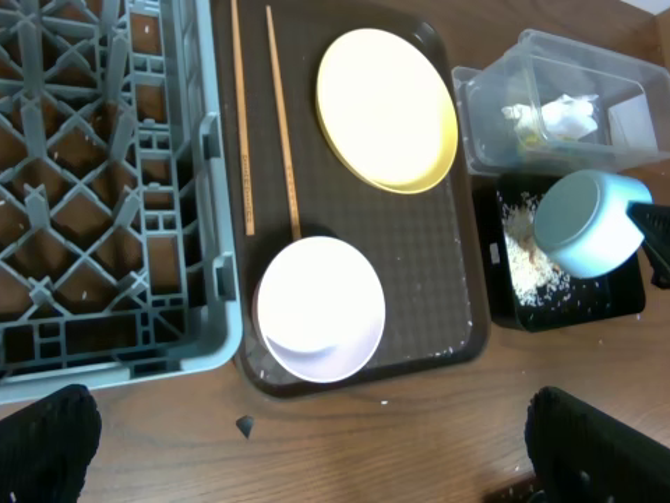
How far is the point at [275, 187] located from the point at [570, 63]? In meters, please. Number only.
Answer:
0.43
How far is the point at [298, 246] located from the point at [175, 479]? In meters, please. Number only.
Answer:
0.21
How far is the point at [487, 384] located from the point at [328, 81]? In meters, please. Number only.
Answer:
0.38
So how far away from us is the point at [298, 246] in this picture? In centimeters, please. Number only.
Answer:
38
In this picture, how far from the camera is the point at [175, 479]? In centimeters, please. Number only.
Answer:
34
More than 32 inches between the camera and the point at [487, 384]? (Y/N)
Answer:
N
